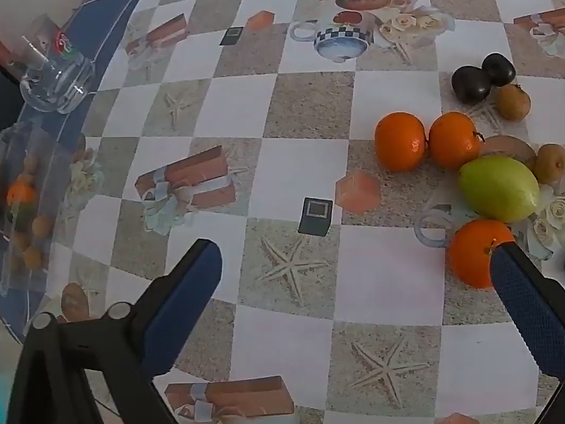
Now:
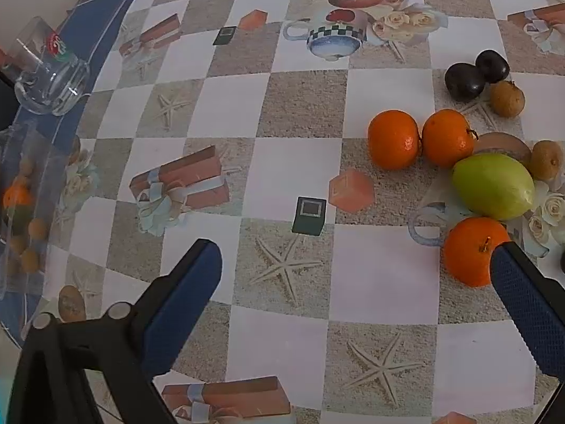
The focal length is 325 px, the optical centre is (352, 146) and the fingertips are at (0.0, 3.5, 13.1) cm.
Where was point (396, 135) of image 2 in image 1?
[403, 137]
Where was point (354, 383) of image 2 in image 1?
[359, 383]
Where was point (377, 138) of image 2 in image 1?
[384, 140]
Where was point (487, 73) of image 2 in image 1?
[494, 76]
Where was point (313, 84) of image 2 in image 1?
[320, 85]
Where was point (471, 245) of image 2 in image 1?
[477, 247]
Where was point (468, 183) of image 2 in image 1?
[474, 186]
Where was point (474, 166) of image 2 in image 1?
[480, 168]
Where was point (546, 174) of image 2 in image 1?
[551, 177]
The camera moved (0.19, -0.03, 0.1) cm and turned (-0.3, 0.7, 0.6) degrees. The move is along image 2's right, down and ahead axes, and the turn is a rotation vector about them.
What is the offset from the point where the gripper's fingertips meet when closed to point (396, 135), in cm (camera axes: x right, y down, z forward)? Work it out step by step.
Match in image 1: (403, 137)
Lens distortion: small
Corrected for the turn = (403, 137) rotated by (0.3, -0.7, -0.6) degrees = (399, 135)
Parallax in x = 399 - 396 = 3 px, too small to triangulate
Depth by eye ≈ 19.0 cm
Right of the camera = (x - centre x) × depth / focal length = (396 - 352) × 19.0 / 325 = 2.6 cm
Down from the camera = (y - centre y) × depth / focal length = (135 - 146) × 19.0 / 325 = -0.6 cm
Offset = (right, down, depth) - fingertips = (2.6, -0.6, 19.0) - (0.0, 3.5, 13.1) = (2.6, -4.1, 5.9) cm
If I closed now, would that point be between the fingertips? no
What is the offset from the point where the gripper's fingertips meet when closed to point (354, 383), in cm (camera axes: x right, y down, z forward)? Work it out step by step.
Match in image 1: (359, 383)
Lens distortion: too large to triangulate
Depth by eye ≈ 15.8 cm
Right of the camera ≈ 0.1 cm
Down from the camera ≈ 14.2 cm
Offset = (right, down, depth) - fingertips = (0.1, 14.2, 15.8) - (0.0, 3.5, 13.1) = (0.1, 10.7, 2.7) cm
If I closed now, would that point be between the fingertips? no
